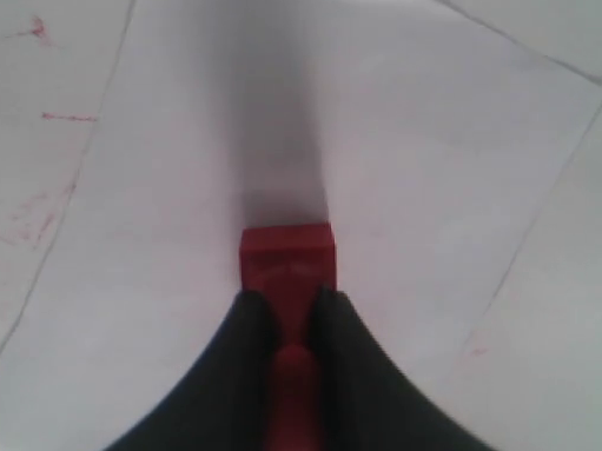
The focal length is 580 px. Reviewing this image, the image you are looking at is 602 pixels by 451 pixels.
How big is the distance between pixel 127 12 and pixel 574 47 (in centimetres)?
9.9

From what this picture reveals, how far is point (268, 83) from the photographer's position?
0.128 meters

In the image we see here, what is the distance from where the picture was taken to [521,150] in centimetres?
13.6

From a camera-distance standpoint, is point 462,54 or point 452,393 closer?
point 462,54

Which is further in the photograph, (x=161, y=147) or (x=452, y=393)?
(x=452, y=393)

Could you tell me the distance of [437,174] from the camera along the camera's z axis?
13.7 centimetres

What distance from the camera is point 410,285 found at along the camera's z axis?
0.144 m

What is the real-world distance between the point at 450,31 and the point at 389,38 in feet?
0.045

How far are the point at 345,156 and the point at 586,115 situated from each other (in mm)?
56

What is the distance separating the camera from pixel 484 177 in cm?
13.7

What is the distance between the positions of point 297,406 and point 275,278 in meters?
0.026

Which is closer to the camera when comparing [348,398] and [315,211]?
[348,398]

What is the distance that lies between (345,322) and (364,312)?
0.044 meters

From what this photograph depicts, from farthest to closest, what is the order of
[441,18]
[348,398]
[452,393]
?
[452,393]
[441,18]
[348,398]

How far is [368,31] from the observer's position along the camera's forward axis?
0.416 ft

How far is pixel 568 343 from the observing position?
0.151m

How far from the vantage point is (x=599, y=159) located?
13.8 centimetres

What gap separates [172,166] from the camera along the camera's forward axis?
13.2 cm

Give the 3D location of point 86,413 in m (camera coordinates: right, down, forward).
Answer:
(-0.053, 0.047, 0.148)

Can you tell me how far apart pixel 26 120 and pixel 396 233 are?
3.50 inches

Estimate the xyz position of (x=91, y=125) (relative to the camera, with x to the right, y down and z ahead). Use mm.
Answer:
(-47, -23, 129)

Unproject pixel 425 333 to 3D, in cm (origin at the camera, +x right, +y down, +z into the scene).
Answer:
(3.1, 2.7, 14.8)

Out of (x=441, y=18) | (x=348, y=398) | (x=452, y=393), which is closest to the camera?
(x=348, y=398)
